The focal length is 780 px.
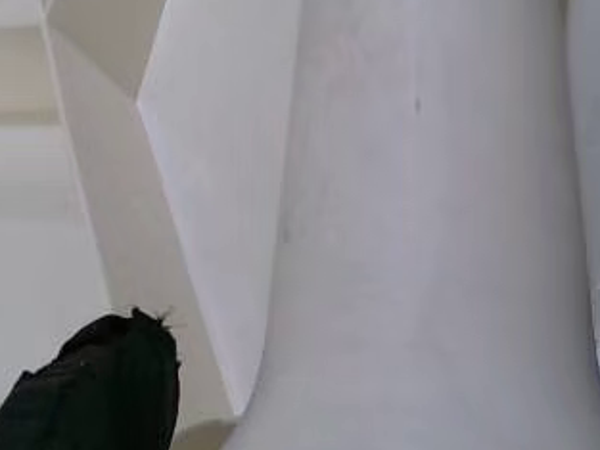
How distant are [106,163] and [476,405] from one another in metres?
0.100

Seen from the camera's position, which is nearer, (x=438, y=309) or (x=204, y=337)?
(x=438, y=309)

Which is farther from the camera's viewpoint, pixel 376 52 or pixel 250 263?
pixel 250 263

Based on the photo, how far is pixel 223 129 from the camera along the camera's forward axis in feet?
0.525

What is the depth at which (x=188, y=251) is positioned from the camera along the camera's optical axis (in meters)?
0.147

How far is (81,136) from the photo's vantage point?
0.491 ft

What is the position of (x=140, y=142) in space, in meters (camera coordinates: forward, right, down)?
(0.160, -0.032, -0.017)

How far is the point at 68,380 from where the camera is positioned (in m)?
0.079

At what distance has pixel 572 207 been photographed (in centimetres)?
8.4

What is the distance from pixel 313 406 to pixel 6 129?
0.133 meters

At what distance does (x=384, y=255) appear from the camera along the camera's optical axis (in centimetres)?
8.0

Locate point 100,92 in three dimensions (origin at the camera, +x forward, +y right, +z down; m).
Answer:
(0.162, -0.041, -0.027)

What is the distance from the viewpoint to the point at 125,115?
0.535ft

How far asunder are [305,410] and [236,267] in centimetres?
6.9

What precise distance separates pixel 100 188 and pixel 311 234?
2.74 inches

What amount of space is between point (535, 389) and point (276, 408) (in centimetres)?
2.4

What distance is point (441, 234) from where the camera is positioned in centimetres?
8.0

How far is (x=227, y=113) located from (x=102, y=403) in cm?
9.0

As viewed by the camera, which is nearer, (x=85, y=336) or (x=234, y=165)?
(x=85, y=336)

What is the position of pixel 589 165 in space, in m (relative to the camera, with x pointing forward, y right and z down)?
(0.102, 0.039, -0.008)

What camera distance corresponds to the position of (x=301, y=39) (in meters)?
0.105
